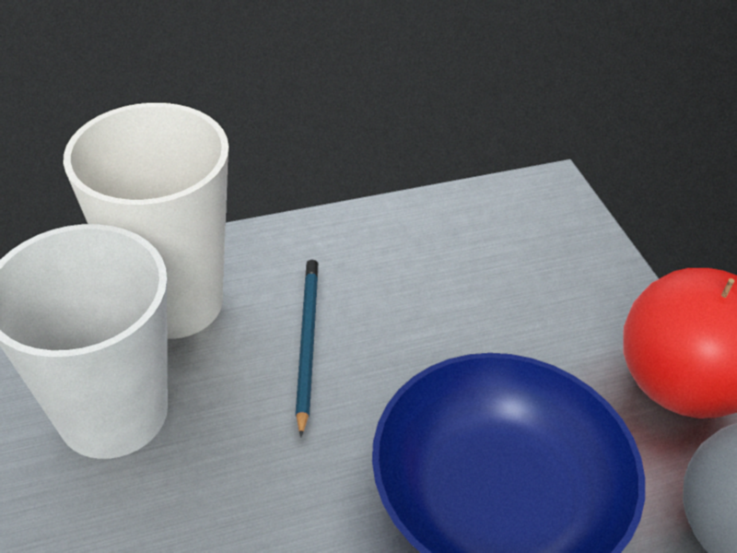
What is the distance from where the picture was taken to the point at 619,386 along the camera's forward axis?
0.454m

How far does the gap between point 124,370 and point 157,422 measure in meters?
0.062

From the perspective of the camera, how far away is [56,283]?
1.313ft

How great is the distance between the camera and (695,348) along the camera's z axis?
0.399m

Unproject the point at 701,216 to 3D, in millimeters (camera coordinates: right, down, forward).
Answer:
(738, -134, 1947)

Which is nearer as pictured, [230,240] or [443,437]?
[443,437]

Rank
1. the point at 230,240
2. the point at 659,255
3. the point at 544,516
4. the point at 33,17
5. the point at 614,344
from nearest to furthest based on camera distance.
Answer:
the point at 544,516 → the point at 614,344 → the point at 230,240 → the point at 659,255 → the point at 33,17

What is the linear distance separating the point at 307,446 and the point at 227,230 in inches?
6.21

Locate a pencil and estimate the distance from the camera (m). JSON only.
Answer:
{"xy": [307, 346], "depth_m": 0.456}

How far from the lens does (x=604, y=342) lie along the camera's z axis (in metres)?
0.474

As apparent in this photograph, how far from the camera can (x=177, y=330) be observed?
1.508 ft

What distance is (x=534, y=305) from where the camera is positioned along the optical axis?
491mm

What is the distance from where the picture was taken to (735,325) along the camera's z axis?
1.306 feet

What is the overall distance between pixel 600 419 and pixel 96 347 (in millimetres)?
228

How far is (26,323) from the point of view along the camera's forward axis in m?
0.392

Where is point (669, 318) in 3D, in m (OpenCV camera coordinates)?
(0.140, 0.019, 0.408)

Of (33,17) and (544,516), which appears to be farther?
(33,17)
